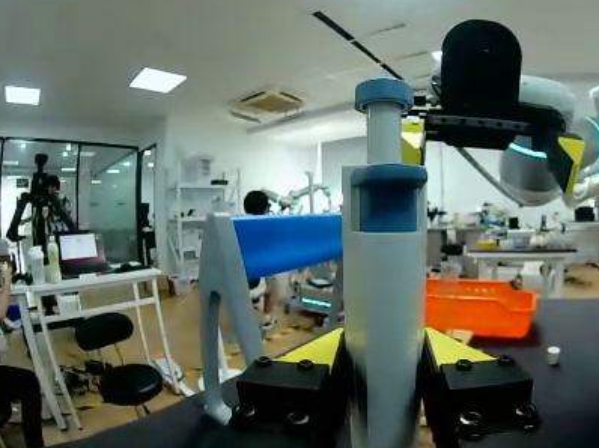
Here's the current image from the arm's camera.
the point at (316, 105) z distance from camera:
15.3 feet
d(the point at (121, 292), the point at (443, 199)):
17.4 feet
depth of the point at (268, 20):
7.7 feet
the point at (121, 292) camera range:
12.5 feet
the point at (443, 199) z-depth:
16.8 feet
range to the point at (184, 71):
10.5 feet
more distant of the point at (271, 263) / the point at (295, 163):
the point at (295, 163)
